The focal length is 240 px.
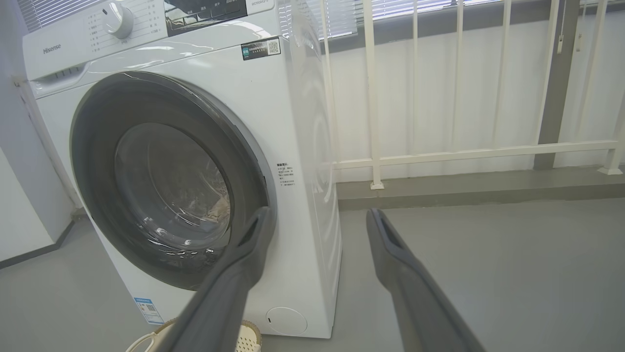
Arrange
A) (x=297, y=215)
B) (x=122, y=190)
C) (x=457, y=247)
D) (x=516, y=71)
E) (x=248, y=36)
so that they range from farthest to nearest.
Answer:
(x=516, y=71)
(x=457, y=247)
(x=122, y=190)
(x=297, y=215)
(x=248, y=36)

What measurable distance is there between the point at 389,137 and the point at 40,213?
2.165 metres

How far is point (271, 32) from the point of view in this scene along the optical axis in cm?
37.1

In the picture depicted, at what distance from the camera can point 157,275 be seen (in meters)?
0.591

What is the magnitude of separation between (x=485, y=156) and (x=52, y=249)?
262.4 cm

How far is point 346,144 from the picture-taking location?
141.1 centimetres

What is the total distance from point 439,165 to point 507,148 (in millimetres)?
330

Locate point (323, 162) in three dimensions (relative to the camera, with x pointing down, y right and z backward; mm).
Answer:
(-91, 34, -667)

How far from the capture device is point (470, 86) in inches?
46.79

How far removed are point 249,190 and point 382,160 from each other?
1.052 metres

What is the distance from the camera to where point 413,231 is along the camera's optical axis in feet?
3.484

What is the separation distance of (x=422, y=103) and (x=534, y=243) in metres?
0.813

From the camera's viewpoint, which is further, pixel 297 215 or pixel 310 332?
pixel 310 332

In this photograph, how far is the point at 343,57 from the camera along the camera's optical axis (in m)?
1.245

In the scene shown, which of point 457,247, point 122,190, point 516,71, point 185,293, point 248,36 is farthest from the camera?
point 516,71

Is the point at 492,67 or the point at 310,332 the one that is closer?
the point at 310,332

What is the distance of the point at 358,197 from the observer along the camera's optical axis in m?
1.314

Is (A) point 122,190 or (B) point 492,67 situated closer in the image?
(A) point 122,190

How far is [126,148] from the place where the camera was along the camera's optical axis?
53.1 centimetres

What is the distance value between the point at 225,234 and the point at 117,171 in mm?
288

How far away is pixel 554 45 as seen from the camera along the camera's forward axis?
3.352 ft

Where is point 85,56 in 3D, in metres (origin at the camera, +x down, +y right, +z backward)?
(-0.275, -0.448, -0.453)

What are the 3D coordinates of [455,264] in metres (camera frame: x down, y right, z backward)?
(0.244, 0.510, -0.833)
